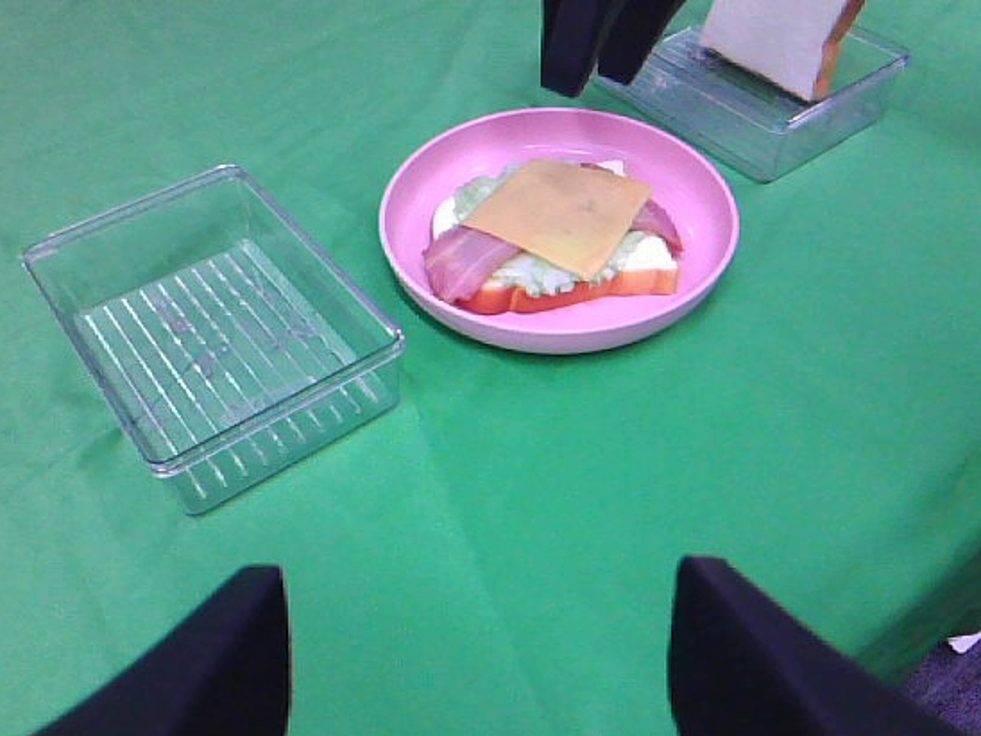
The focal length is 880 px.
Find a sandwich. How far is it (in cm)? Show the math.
Pixel: (546, 233)
Endpoints: (424, 250), (668, 218)
Apparent size = √((668 - 424)² + (250 - 218)²) = 246 px
True size ≈ 14.5 cm
Depth = focal length × true size / apparent size = 880 × 14.5 / 246 = 51.9 cm
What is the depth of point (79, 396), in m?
0.48
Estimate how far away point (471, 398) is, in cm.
47.3
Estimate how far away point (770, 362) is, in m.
0.48
